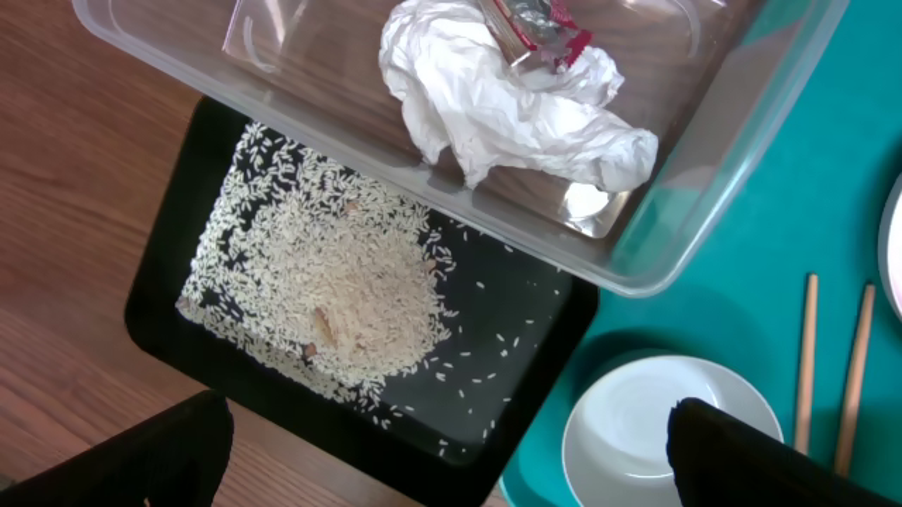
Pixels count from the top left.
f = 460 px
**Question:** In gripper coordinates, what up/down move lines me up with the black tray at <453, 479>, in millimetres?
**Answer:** 214 millimetres down

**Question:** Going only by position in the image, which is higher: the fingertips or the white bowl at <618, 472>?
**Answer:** the fingertips

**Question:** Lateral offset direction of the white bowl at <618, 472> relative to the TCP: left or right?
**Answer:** right

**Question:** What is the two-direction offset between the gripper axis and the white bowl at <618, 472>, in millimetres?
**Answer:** 113 millimetres right, 198 millimetres down

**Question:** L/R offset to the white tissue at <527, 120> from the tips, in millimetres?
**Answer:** 39 millimetres right

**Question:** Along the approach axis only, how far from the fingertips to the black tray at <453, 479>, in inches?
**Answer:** 5.9 inches

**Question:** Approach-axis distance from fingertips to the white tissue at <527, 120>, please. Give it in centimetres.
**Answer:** 17.7 centimetres

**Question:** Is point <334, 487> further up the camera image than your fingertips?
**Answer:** no

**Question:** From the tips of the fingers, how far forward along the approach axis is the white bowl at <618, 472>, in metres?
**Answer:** 0.143 metres

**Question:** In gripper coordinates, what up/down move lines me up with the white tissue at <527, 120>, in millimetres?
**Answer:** 30 millimetres up

